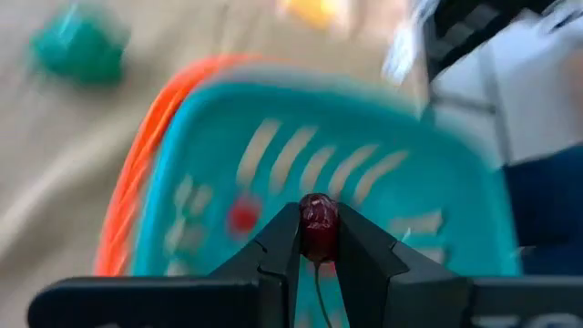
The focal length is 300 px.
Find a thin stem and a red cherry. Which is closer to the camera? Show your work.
Thin stem: pixel (322, 306), depth ~ 21.7 cm
Red cherry: pixel (319, 209), depth ~ 9.4 cm
Compare the depths: 9.4 < 21.7
Answer: red cherry
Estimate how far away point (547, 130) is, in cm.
204.3
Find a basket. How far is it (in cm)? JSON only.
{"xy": [280, 135], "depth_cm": 20.0}
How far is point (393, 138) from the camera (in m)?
0.202
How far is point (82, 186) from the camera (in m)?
0.185
